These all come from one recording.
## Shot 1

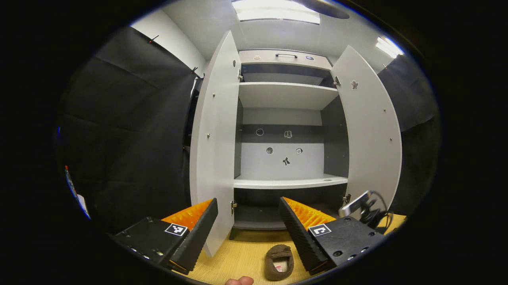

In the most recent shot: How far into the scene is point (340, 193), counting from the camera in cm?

46.1 centimeters

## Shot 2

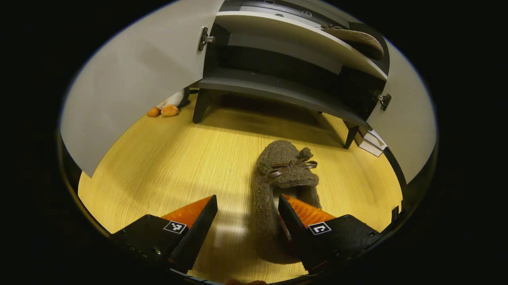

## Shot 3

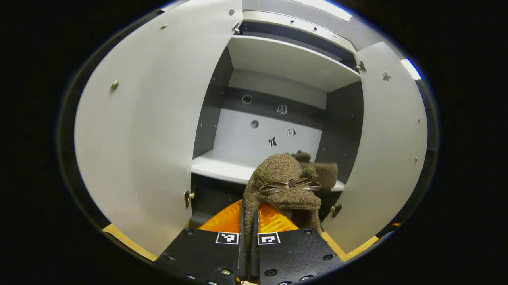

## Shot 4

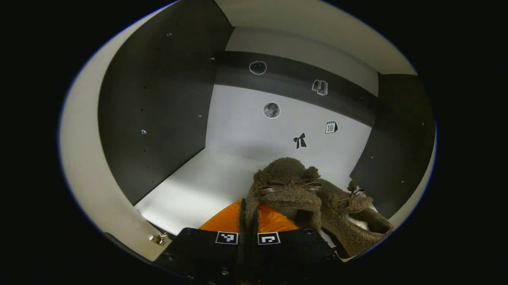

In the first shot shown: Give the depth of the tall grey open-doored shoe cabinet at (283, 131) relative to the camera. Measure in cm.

75.8 centimeters

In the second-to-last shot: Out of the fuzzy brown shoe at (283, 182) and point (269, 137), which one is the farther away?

point (269, 137)

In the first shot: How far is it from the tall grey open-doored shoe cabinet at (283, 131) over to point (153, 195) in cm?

96.9 centimeters

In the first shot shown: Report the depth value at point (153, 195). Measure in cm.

55.6 centimeters

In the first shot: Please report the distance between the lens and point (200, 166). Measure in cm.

21.5 centimeters

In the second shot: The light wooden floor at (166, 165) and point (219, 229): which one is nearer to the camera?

point (219, 229)

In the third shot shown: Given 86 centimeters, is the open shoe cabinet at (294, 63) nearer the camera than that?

yes

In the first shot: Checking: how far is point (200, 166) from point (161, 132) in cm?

73.5 centimeters

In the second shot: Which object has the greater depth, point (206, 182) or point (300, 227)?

point (206, 182)

